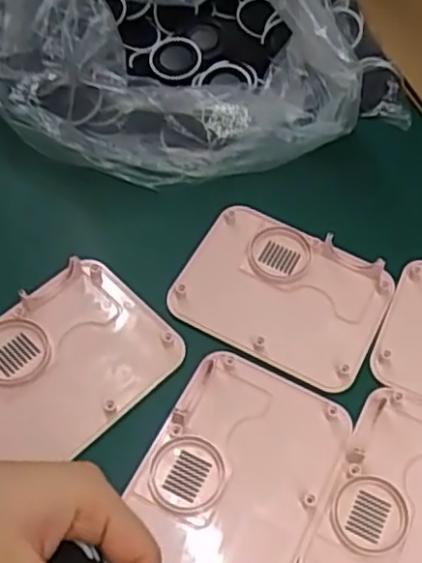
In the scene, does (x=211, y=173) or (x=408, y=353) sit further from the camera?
(x=211, y=173)

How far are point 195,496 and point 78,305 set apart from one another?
13.8 cm

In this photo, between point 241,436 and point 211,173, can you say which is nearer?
point 241,436

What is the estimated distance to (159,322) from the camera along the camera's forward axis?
438 mm

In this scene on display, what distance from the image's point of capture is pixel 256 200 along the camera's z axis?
1.596 ft

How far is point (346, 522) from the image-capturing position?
0.380 meters

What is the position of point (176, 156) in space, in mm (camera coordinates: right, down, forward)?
(-23, -84, 477)

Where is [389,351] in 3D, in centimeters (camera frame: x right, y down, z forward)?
(10.8, 4.3, 42.4)

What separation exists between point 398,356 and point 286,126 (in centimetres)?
17.8

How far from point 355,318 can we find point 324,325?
2.3cm

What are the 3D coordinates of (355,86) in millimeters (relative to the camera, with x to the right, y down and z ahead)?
(100, -135, 485)

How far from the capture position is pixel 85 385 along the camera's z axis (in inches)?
16.49

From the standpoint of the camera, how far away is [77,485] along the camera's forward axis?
28.9cm

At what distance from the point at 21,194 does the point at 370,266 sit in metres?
0.256

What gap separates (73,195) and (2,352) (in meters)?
0.132

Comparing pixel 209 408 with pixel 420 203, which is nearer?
pixel 209 408

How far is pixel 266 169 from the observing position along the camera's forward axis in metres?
0.495

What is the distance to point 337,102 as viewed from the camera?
1.586ft

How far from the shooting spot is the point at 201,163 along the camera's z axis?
478mm

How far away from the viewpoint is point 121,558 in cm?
28.5

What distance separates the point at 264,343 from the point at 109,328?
9.5 centimetres
